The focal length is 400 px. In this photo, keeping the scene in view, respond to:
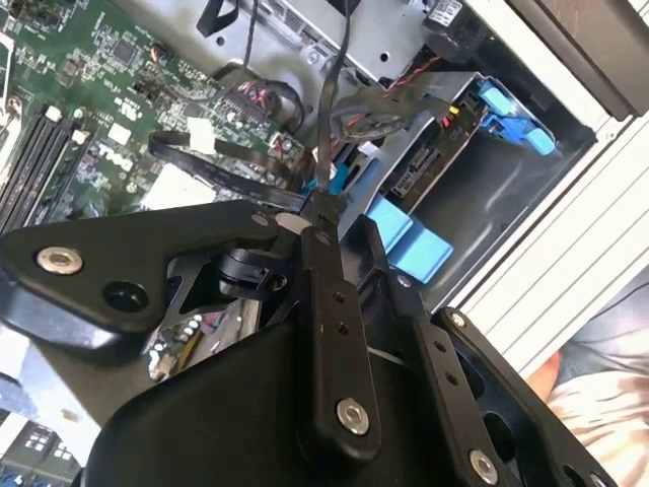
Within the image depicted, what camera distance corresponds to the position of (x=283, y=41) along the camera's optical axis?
0.299 m

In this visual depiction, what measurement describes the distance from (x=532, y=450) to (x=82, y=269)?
95mm

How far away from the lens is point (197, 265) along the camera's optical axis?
9.2 cm

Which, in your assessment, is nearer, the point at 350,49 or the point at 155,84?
the point at 350,49

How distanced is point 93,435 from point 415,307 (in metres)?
0.078

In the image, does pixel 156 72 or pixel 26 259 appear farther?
pixel 156 72

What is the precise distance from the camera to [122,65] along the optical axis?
0.282 metres

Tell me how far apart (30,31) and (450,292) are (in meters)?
0.320

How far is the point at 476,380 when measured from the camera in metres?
0.103

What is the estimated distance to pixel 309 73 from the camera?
31.0cm

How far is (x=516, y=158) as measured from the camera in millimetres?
243

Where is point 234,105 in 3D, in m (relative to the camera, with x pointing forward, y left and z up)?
(0.298, 0.066, 0.103)

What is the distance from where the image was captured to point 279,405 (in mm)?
69

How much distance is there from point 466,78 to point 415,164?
0.046m

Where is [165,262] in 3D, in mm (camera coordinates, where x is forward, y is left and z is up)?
(79, 31, -4)

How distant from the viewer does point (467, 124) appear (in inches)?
7.41

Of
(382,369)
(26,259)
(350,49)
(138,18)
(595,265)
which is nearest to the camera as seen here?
(26,259)

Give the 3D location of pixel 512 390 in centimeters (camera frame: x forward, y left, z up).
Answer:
(9.6, -4.5, -3.5)

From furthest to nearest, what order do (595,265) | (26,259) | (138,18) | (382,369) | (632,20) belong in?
(595,265), (138,18), (632,20), (382,369), (26,259)

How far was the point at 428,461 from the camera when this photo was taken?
0.070 m

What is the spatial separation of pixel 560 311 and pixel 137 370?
1.591ft

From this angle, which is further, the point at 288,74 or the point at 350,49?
the point at 288,74

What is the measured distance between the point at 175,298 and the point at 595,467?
9.6 centimetres
